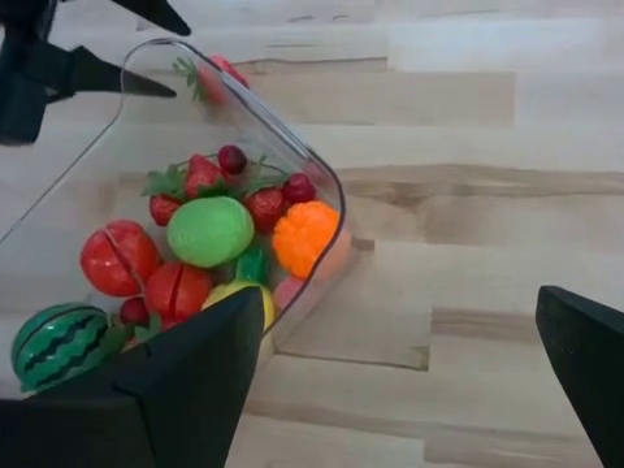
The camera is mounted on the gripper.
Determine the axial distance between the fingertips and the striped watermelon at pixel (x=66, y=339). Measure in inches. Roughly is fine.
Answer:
~5 in
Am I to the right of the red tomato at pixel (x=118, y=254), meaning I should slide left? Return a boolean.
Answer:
true
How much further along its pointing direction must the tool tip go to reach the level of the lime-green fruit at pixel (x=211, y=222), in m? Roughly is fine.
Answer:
~0.16 m
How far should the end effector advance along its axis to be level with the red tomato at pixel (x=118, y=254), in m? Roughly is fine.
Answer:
~0.17 m
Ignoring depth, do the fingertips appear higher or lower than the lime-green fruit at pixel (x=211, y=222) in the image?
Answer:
lower
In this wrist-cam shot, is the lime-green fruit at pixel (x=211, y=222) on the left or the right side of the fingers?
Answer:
left
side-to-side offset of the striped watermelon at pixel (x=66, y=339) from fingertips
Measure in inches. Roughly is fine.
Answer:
8 in to the left
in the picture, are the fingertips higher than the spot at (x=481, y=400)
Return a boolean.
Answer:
true
